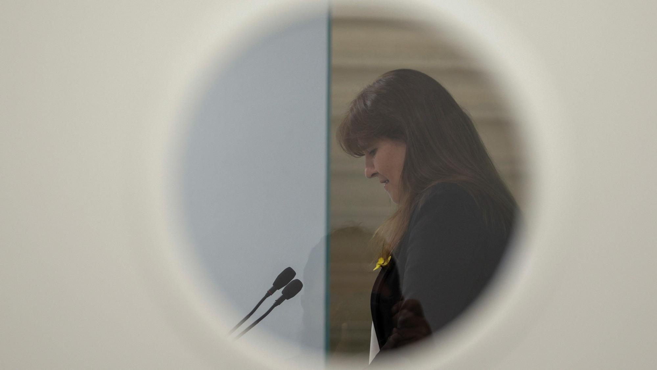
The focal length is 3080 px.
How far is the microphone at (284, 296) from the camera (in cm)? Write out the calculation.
Opposite edges: (237, 338), (301, 280)
Actual size across the view ~ 15.3 cm
Size in the image = sqrt((301 - 237)**2 + (338 - 280)**2) = 86 px
Depth = focal length * actual size / size in the image = 3080 * 15.3 / 86 = 548.0 cm
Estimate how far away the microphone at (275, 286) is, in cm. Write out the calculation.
Opposite edges: (229, 333), (293, 269)
Actual size across the view ~ 16.1 cm
Size in the image = sqrt((293 - 229)**2 + (333 - 269)**2) = 91 px
Depth = focal length * actual size / size in the image = 3080 * 16.1 / 91 = 544.9 cm
